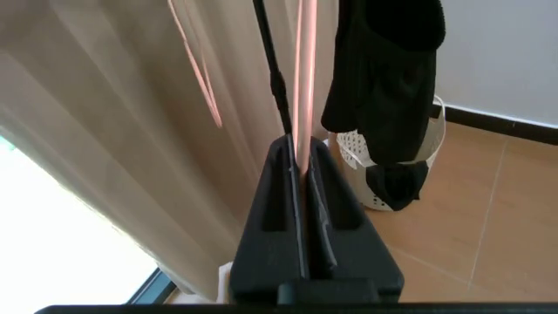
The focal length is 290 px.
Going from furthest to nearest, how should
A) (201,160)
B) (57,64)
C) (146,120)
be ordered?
(201,160), (146,120), (57,64)

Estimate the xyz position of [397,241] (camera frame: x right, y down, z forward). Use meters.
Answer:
(0.498, 0.344, 1.141)

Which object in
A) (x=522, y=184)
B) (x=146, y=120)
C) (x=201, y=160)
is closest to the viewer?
(x=146, y=120)

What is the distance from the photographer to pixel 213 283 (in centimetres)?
113.5

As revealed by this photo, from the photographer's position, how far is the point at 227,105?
833 mm

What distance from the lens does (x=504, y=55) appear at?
122.3 cm

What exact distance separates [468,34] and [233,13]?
1137 millimetres

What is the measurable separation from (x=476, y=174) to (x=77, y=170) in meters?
1.507

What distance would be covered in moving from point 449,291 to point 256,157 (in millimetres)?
832

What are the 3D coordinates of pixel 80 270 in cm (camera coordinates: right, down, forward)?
(-62.7, 36.9, 90.3)

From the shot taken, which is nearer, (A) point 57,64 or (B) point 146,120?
(A) point 57,64

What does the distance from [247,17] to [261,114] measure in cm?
31.1

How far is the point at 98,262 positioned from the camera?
950 mm

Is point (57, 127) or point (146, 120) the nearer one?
point (57, 127)

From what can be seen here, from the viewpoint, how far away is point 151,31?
583 millimetres

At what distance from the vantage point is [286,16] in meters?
0.858

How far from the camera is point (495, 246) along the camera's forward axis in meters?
1.052

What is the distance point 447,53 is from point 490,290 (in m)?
1.063

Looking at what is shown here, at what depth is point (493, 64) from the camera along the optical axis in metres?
1.276

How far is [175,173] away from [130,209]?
0.487 feet

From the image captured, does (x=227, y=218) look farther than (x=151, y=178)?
Yes

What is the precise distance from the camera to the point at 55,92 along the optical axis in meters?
0.493

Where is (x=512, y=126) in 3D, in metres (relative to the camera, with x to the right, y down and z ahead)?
(1.168, -0.151, 1.365)
